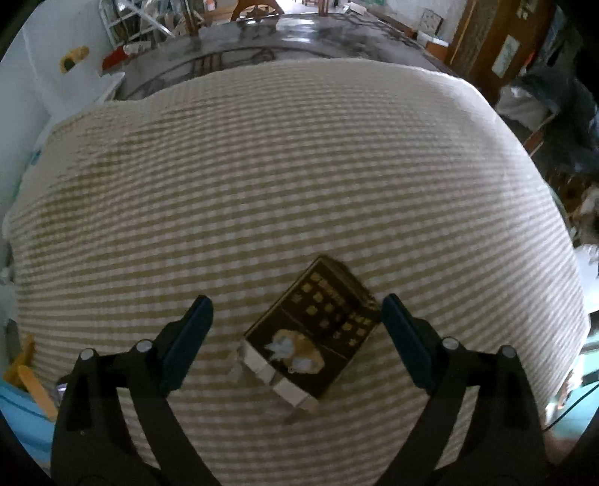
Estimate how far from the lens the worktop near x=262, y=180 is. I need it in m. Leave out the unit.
0.17

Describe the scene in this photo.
A gripper with two dark fingers is held over a surface covered by a checked cloth, with a dark brown printed packet lying between the fingers. Behind it is a dark, shiny tabletop, and the room around it looks cluttered.

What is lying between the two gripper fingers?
A dark brown printed packet

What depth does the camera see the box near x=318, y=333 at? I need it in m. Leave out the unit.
0.10

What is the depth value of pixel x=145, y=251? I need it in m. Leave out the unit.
0.14

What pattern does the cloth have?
The cloth has a small brown and off-white checked pattern.

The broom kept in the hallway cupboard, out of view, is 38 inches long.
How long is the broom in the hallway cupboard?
The broom is 38 inches long.

